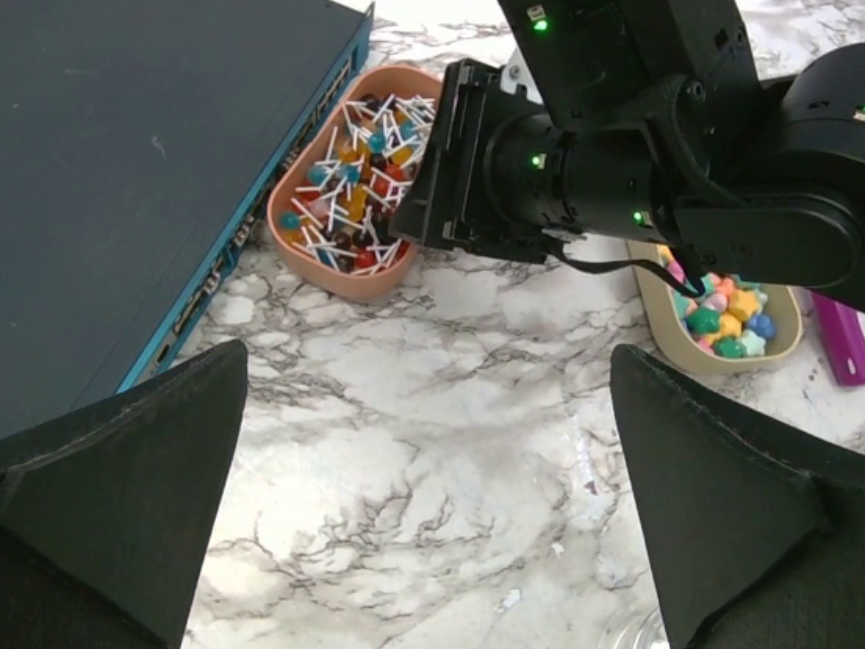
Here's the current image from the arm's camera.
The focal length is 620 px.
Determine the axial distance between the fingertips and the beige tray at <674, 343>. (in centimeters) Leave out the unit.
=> 16.5
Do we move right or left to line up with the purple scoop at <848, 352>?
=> right
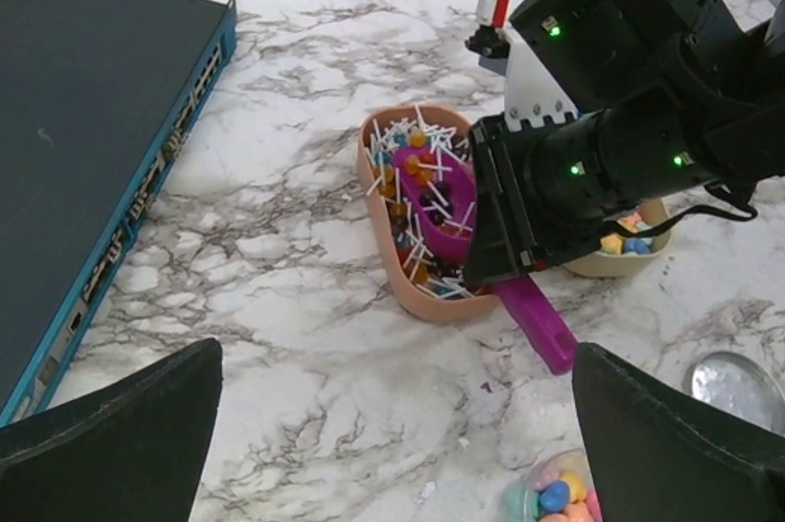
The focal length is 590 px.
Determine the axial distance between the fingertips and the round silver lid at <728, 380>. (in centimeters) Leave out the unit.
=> 16.8
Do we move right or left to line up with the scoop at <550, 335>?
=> right
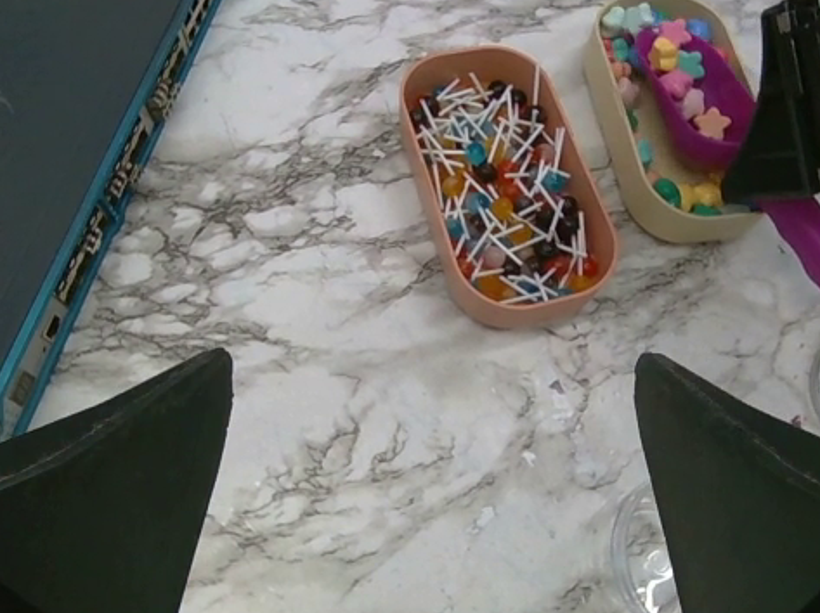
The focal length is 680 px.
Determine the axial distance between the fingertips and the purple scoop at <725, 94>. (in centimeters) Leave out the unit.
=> 31.2
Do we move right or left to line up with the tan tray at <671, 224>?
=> right
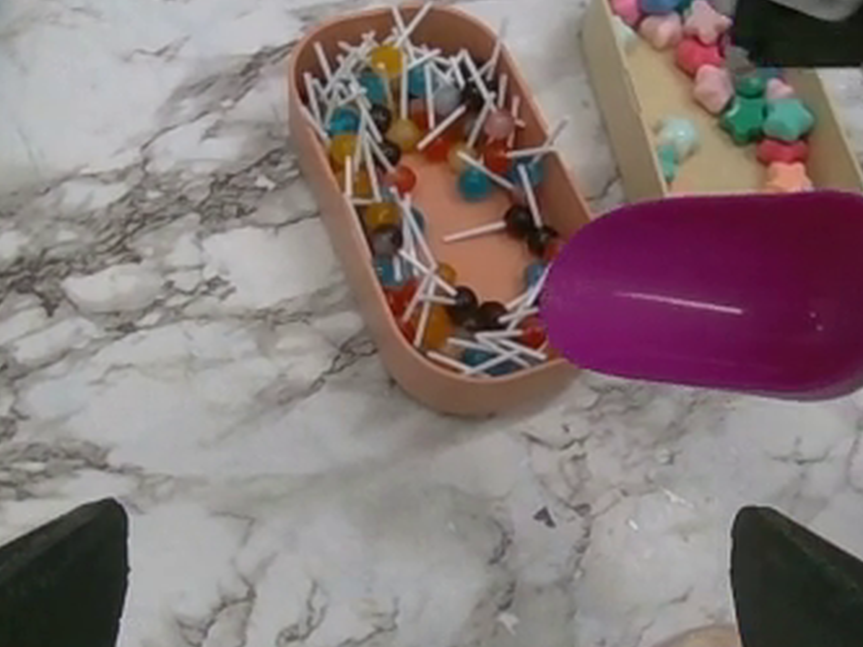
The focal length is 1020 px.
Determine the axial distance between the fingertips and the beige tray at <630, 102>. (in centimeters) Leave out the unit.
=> 32.7
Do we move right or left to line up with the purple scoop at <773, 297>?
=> right
